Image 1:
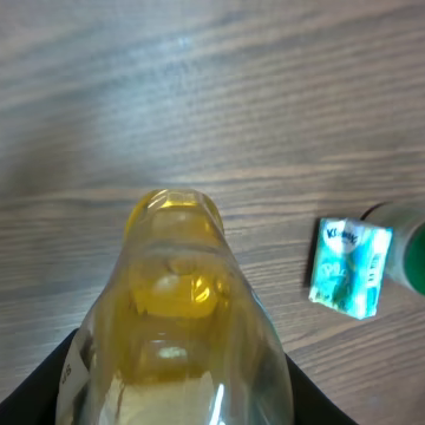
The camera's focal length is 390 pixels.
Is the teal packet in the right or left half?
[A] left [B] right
[B]
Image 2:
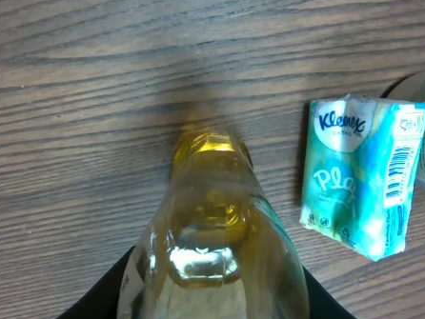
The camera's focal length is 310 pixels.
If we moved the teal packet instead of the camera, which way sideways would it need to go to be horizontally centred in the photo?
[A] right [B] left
[B]
